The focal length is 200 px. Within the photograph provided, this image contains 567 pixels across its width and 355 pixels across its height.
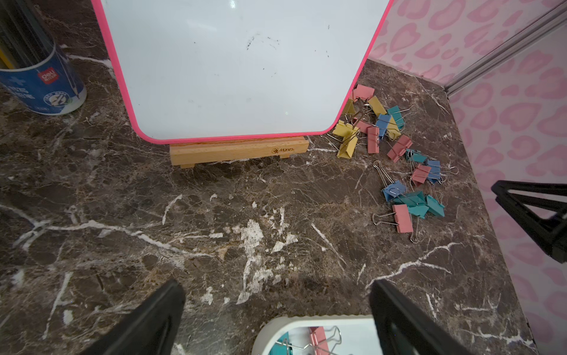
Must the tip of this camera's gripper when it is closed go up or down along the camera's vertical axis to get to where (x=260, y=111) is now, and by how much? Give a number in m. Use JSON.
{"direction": "up", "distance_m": 0.128}

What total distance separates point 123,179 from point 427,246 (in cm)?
54.3

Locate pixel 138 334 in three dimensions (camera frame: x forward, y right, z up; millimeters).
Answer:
(64, -45, -47)

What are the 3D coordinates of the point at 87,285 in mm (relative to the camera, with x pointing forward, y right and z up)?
(213, -204, -109)

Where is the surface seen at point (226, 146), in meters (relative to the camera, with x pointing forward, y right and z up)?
(0.254, -0.066, 0.036)

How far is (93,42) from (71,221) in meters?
0.248

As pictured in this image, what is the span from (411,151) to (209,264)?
19.29 inches

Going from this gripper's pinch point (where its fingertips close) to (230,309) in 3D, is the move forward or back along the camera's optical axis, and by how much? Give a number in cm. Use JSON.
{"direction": "forward", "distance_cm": 15.7}

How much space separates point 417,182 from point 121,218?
0.552m

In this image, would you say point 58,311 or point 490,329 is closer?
point 58,311

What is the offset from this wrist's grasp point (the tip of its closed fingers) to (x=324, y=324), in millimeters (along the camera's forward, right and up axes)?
(127, 53, -104)

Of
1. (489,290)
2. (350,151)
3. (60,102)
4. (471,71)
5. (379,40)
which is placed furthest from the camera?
(471,71)

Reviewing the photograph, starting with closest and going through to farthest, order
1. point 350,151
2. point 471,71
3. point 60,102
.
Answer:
point 60,102 → point 350,151 → point 471,71

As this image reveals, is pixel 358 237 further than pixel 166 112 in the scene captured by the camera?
Yes

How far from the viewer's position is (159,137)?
227 mm

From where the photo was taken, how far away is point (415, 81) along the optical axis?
23.19 inches

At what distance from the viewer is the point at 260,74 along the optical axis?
0.222m

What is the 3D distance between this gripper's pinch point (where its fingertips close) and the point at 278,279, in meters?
0.206

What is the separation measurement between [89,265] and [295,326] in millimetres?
235

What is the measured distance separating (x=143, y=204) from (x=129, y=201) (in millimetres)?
17

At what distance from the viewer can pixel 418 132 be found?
51.6 cm

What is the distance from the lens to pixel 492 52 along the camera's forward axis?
0.573 metres

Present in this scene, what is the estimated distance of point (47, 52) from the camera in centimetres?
20.0

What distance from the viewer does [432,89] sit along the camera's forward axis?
61.2 centimetres

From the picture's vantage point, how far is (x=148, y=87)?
19.0cm

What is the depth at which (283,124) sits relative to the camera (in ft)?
0.924

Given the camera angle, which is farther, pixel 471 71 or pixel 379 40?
pixel 471 71
